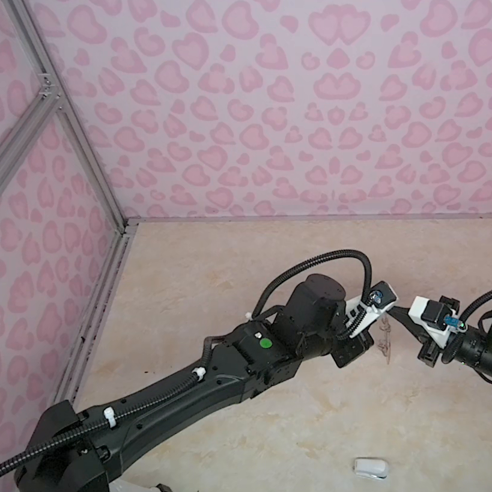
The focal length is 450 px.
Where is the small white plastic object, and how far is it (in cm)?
(366, 467), 81.0 cm
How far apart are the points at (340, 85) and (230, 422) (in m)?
0.739
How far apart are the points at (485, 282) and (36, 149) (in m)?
1.044
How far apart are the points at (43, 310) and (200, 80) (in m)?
0.591
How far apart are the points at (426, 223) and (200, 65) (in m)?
0.686
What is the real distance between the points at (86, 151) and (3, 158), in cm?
28.6
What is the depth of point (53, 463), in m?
0.452
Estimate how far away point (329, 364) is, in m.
0.956
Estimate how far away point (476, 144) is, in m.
1.085
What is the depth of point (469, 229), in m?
1.210
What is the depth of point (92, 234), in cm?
114.3
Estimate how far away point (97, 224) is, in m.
1.166
